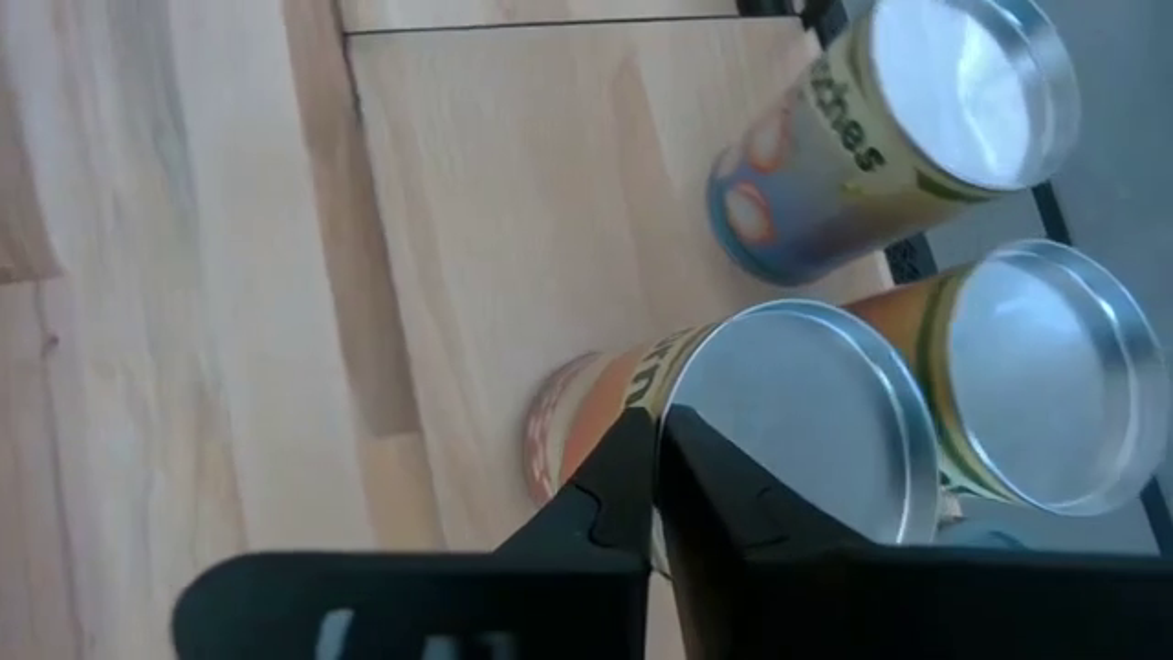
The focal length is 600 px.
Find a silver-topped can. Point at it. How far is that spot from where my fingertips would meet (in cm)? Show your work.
Where the fingertips would meet: at (648, 438), depth: about 10.9 cm
Silver-topped can: at (922, 125), depth: about 15.7 cm
Ahead = object depth - fingertip depth = 15.7 - 10.9 = 4.8 cm
Right of the fingertips: about 7.7 cm
Down from the fingertips: about -7.4 cm
Total distance = sqrt(ahead^2 + right^2 + down^2) = sqrt(4.8^2 + 7.7^2 + (-7.4)^2) = 11.7 cm
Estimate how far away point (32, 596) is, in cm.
19.9
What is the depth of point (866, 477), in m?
0.128
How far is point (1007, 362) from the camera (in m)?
0.145
